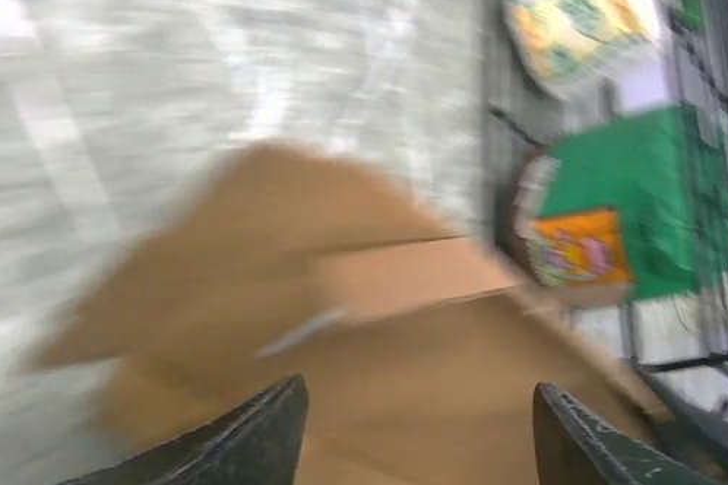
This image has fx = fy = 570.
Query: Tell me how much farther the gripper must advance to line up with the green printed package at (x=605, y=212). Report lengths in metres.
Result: 0.179 m ahead.
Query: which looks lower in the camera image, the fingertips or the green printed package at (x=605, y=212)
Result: The fingertips are lower in the camera image.
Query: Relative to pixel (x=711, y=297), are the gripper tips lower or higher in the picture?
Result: In the picture, the gripper tips appear lower than pixel (x=711, y=297).
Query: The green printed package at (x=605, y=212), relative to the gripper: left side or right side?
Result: Pretty sure it's right.
